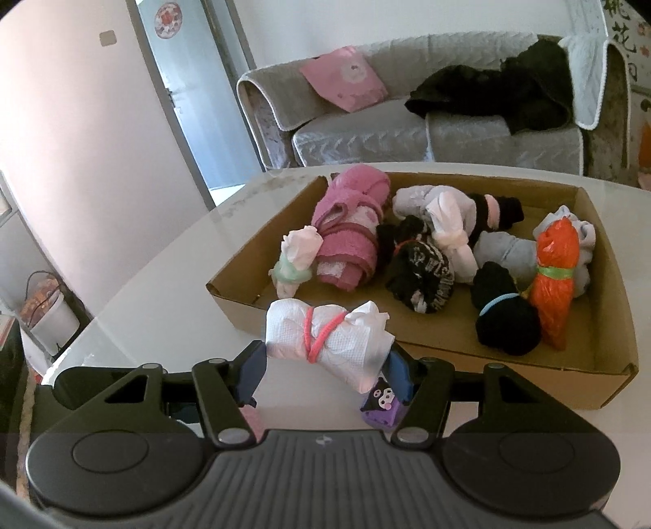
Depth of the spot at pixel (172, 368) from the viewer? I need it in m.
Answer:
It's roughly 0.253 m from the lens.
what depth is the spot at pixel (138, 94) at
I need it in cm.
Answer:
Roughly 104.0 cm.
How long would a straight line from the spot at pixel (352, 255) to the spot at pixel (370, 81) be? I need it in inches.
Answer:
~56.2 in
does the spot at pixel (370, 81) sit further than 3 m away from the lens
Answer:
nope
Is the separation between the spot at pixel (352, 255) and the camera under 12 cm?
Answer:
nope
